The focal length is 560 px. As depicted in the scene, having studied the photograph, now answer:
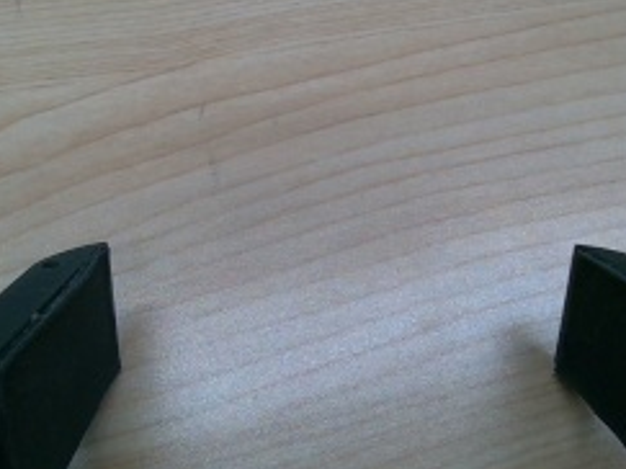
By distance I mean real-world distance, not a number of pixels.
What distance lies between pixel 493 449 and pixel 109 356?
70 mm

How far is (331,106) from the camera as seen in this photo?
13.3cm

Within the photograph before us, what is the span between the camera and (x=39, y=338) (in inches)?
2.62

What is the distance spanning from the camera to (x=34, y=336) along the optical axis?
65 mm

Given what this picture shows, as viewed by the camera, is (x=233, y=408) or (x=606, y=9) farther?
(x=606, y=9)

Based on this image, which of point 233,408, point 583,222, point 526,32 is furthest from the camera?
point 526,32

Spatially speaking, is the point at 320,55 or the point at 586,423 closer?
the point at 586,423

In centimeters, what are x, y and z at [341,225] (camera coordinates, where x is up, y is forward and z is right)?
(0.2, 11.9, 0.6)

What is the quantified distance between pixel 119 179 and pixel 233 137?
0.027 meters

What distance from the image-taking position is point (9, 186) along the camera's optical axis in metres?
0.119

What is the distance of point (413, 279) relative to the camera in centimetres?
11.4

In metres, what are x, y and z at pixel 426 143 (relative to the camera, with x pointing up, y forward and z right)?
(0.021, 0.130, 0.026)

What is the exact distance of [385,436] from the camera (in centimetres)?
9.9

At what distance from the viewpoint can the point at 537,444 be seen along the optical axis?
0.100m

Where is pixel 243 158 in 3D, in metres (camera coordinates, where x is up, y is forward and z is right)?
(0.017, 0.126, -0.016)

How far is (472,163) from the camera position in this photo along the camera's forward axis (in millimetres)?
127

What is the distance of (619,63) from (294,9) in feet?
0.273

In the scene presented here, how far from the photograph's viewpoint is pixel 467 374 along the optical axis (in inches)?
4.14

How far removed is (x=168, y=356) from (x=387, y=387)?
4.1 cm

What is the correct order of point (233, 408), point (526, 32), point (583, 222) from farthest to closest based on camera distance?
point (526, 32)
point (583, 222)
point (233, 408)

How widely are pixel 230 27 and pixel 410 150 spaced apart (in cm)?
5.8

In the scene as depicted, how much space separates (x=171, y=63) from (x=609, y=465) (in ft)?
0.415
